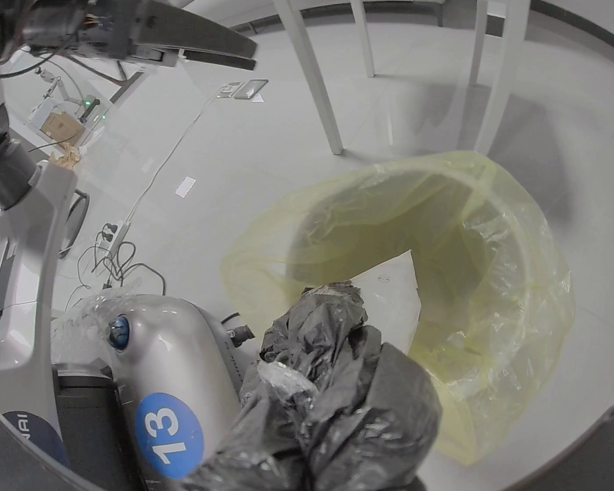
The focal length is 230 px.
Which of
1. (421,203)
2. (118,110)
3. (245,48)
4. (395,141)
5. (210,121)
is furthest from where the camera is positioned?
(118,110)

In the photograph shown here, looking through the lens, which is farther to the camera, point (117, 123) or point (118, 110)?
point (118, 110)

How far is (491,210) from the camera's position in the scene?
0.573 ft

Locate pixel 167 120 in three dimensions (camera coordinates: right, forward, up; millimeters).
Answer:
(-789, 1048, 701)

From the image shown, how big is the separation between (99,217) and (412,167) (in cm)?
139.6

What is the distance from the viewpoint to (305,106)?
680mm

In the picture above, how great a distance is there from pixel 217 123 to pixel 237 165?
1.062 ft

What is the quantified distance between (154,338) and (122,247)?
75.7 cm

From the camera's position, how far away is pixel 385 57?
662 millimetres

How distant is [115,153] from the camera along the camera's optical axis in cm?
120.1

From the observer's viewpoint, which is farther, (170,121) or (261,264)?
(170,121)

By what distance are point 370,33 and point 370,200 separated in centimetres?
107.6

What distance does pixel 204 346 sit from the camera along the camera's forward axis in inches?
9.16

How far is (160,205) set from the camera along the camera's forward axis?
0.745 m

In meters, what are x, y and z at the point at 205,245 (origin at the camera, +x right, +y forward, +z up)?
(-0.282, 0.599, -0.001)

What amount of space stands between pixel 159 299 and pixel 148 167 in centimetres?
93.4

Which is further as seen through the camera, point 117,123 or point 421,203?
point 117,123

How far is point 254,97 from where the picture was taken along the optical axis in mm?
811

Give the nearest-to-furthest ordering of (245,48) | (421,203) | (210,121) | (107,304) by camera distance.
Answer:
1. (245,48)
2. (421,203)
3. (107,304)
4. (210,121)

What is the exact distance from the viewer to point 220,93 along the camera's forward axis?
0.937 metres

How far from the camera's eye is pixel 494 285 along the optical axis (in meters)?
0.179

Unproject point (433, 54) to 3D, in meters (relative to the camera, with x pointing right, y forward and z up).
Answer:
(0.468, 0.599, 0.688)

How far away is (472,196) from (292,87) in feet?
2.670
